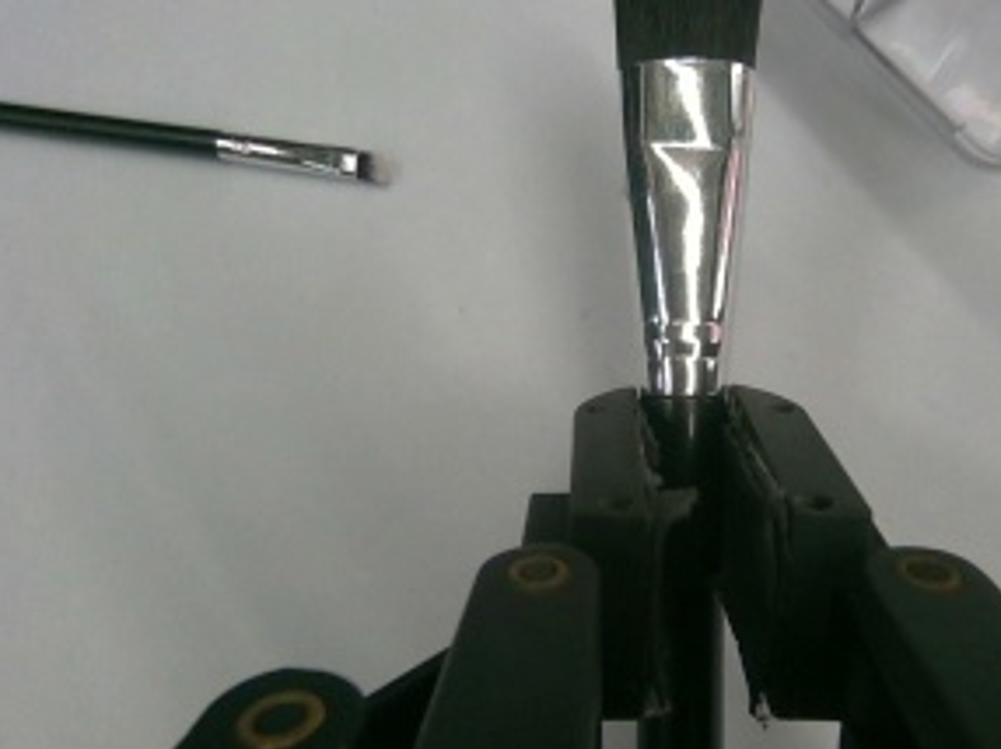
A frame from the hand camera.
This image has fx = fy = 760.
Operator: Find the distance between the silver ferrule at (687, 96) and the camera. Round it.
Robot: 9 centimetres or so.
